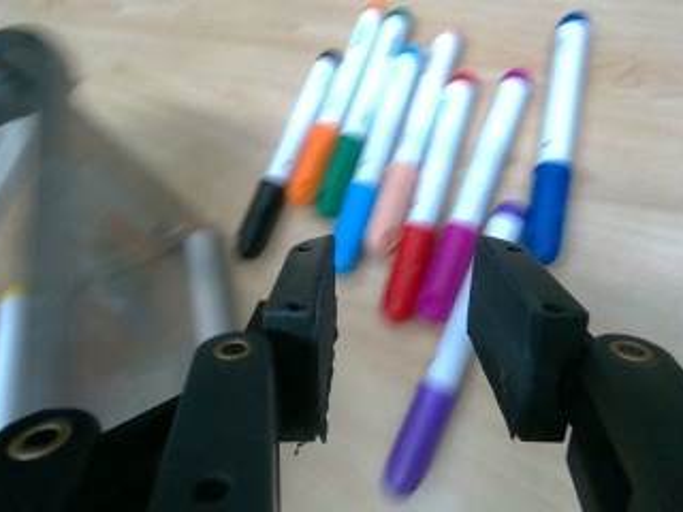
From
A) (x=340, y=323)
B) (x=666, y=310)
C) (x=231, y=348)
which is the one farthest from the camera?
(x=340, y=323)

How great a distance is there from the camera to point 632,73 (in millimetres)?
221

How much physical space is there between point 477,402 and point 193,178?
0.211 m

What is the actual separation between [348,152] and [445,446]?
5.86 inches

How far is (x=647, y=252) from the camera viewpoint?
193 millimetres

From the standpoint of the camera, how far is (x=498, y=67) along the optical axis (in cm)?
24.7

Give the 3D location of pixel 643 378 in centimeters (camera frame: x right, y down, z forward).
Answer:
(4.1, 1.7, 6.1)

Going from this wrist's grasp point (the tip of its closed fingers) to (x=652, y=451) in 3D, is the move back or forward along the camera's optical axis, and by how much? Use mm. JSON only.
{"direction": "back", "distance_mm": 62}

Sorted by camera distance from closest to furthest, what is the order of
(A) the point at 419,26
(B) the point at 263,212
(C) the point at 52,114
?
(C) the point at 52,114 → (B) the point at 263,212 → (A) the point at 419,26

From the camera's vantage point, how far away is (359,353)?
0.221m

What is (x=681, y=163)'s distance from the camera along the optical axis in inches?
7.87

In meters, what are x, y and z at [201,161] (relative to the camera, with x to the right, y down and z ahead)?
(-0.088, -0.060, 0.296)

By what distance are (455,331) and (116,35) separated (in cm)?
35.5

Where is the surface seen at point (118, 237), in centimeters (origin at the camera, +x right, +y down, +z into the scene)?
(-14.0, -1.1, 29.5)

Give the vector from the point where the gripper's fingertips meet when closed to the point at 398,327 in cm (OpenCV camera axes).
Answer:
(1.4, 2.7, 10.7)

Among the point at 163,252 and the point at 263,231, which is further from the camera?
the point at 163,252

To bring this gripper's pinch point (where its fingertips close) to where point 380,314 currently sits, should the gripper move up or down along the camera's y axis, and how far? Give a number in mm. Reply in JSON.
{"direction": "down", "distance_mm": 22}

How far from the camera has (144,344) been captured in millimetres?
264

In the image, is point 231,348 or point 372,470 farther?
point 372,470

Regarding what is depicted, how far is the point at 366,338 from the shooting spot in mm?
222

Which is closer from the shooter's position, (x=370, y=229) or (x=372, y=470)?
(x=372, y=470)

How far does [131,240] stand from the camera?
11.47 inches

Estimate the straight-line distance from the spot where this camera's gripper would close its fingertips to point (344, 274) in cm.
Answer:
12.5

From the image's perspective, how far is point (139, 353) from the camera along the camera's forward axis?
0.263m

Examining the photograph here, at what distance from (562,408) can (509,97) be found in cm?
19.0

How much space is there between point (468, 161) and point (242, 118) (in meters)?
0.147

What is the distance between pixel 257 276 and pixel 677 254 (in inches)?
7.80
